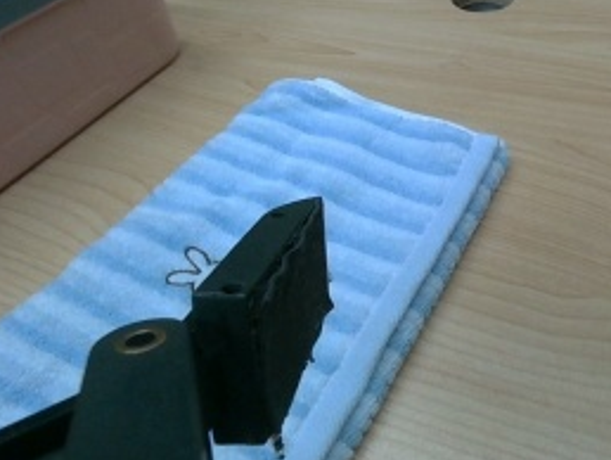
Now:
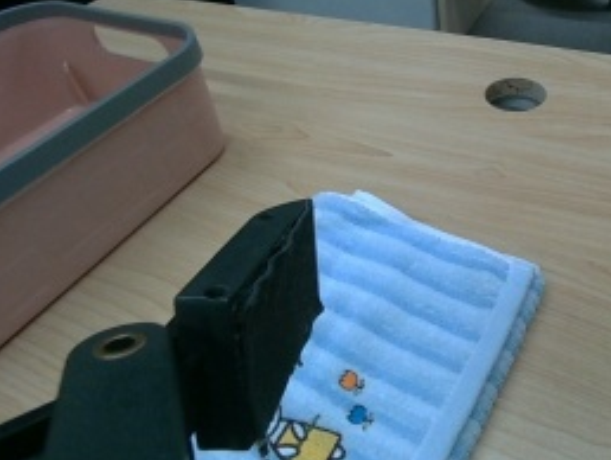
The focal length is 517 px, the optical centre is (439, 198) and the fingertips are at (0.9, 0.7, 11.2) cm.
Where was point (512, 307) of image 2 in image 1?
[475, 174]
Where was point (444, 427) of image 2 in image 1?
[404, 282]
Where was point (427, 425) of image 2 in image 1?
[387, 280]
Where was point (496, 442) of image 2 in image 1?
[458, 299]
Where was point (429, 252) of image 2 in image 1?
[391, 130]
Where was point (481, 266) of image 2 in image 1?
[444, 138]
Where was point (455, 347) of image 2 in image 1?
[417, 211]
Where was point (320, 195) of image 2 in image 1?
[279, 81]
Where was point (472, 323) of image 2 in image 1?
[434, 190]
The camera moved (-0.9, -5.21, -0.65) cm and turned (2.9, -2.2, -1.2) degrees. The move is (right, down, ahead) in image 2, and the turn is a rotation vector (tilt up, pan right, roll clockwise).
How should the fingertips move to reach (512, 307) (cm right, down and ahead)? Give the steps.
Match in image 1: (475, 174)
Lens distortion: small
Without the rotation = (475, 174) rotated by (-2.9, 2.2, 1.2) degrees = (495, 201)
Shift in y = 201 - 307 = -106 px
Pixels from centre = 201 - 198 = 3 px
Depth = (focal length * move down - pixels from centre * move ahead) / shift = (517 * (-5.21) - 3 * (-0.65)) / (-106) = (-2693.57 - (-1.95)) / (-106) = -2691.62 / (-106) = 25.4 cm
Right of the camera = (x - centre x) * depth / focal length = (512 - 439) * 25.4 / 517 = 3.6 cm
Down from the camera = (y - centre y) * depth / focal length = (307 - 198) * 25.4 / 517 = 5.4 cm
Offset = (right, down, depth) - fingertips = (3.6, 5.4, 25.4) - (0.9, 0.7, 11.2) = (2.7, 4.7, 14.2) cm
Between the fingers? no
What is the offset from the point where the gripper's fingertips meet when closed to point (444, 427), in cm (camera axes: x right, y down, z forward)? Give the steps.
Match in image 1: (404, 282)
Lens distortion: small
Without the rotation = (404, 282) rotated by (-2.9, 2.2, 1.2) degrees = (422, 308)
Shift in y = 308 - 427 = -119 px
Pixels from centre = 308 - 198 = 110 px
Depth = (focal length * move down - pixels from centre * move ahead) / shift = (517 * (-5.21) - 110 * (-0.65)) / (-119) = (-2693.57 - (-71.5)) / (-119) = -2622.07 / (-119) = 22.0 cm
Right of the camera = (x - centre x) * depth / focal length = (444 - 439) * 22.0 / 517 = 0.2 cm
Down from the camera = (y - centre y) * depth / focal length = (427 - 198) * 22.0 / 517 = 9.7 cm
Offset = (right, down, depth) - fingertips = (0.2, 9.7, 22.0) - (0.9, 0.7, 11.2) = (-0.7, 9.0, 10.8) cm
Between the fingers? no
